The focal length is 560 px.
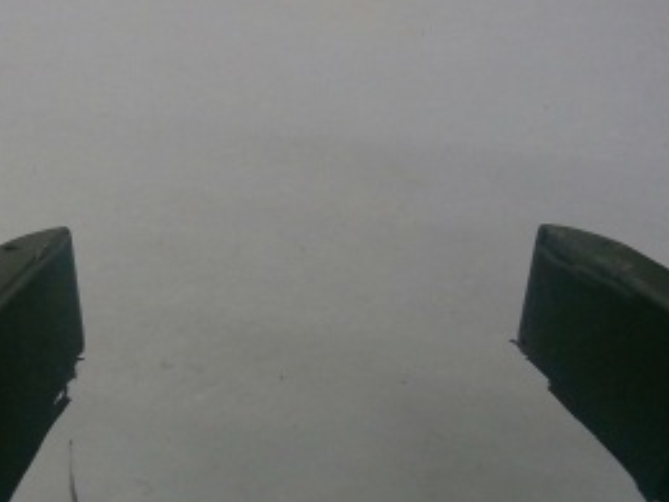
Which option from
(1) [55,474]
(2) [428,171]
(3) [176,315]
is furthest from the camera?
(2) [428,171]

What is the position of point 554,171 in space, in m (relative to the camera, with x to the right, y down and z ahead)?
(0.063, -0.023, 0.171)

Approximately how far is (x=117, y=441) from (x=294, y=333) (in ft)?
0.159

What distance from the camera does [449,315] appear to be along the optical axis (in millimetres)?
145

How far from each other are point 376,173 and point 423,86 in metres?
0.039

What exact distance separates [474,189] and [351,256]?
0.140ft

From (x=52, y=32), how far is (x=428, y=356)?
16.5 cm

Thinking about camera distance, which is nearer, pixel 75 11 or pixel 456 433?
pixel 456 433

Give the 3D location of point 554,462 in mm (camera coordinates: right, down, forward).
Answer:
(48, 47, 129)

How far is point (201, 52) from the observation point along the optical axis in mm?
186

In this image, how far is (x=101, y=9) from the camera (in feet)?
0.635

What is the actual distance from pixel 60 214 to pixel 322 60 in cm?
9.8

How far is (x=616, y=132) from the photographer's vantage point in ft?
0.595

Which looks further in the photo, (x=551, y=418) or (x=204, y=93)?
(x=204, y=93)

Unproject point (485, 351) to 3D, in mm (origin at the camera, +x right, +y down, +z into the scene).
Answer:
(36, 24, 141)

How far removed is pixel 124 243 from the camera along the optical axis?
0.146 metres

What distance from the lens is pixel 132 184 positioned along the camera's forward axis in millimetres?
156

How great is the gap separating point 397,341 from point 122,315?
0.069 meters

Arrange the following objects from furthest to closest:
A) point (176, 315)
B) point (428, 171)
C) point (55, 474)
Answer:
1. point (428, 171)
2. point (176, 315)
3. point (55, 474)

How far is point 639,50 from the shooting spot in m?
0.202

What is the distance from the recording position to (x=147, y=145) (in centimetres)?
16.4

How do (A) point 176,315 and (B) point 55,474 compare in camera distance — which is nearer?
(B) point 55,474

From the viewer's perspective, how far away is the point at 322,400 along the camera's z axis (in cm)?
13.0
